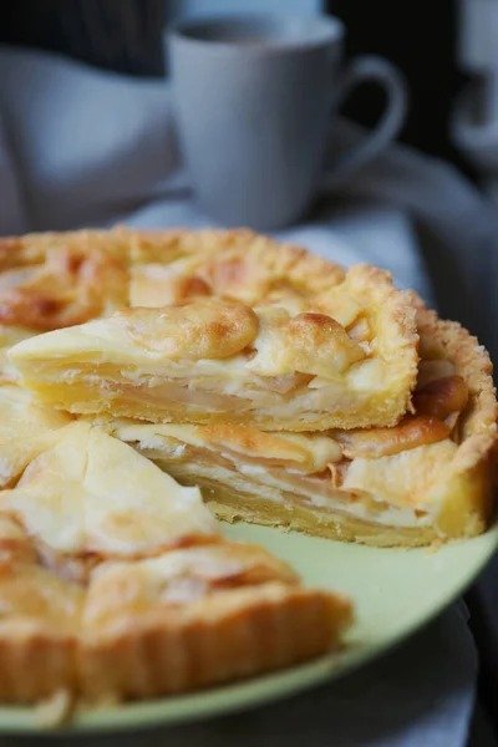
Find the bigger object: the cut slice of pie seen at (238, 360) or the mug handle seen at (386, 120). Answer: the cut slice of pie
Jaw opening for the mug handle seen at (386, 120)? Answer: 0.033 m
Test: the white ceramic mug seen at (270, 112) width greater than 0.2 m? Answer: no
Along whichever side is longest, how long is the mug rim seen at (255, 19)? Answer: 0.082 m
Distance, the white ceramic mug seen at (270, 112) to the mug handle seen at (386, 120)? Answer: 0.081 m
